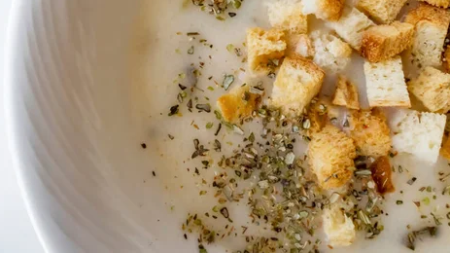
How far is the pale white bread cube located at <429, 34> from me, looking through this camera (inches)? -> 7.5
What's the camera's distance to the spot at pixel <335, 18> (inches)? -> 7.5
How far is the crouton located at <331, 157> from where the picture was taken (inches)? -> 7.3
Find the distance between the spot at pixel <430, 141> and the camera. Answer in inches. -> 7.4
